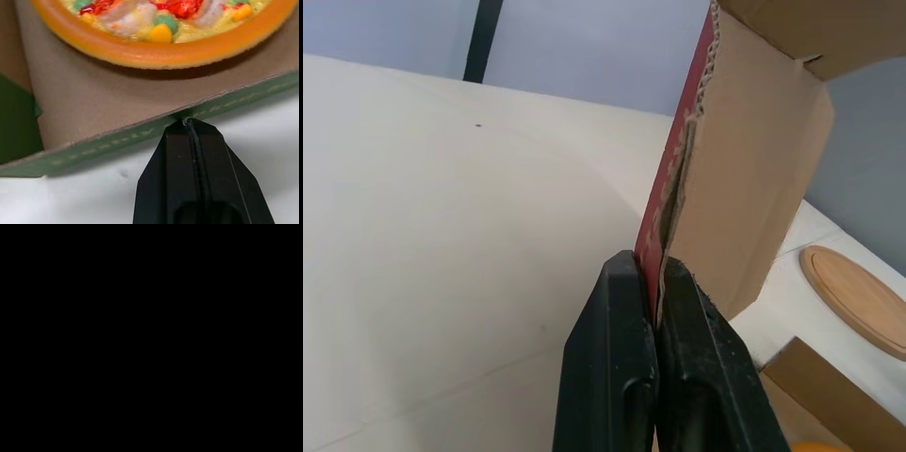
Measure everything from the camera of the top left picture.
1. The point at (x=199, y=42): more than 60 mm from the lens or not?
yep
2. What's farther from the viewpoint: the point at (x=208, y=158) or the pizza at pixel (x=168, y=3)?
the pizza at pixel (x=168, y=3)
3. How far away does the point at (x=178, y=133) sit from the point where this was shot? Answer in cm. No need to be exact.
8 cm
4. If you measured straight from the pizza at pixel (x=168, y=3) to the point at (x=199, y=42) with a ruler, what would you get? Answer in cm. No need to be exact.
3 cm
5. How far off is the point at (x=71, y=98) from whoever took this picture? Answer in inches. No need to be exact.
6 in
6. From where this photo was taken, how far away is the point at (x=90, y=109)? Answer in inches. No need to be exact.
6 in
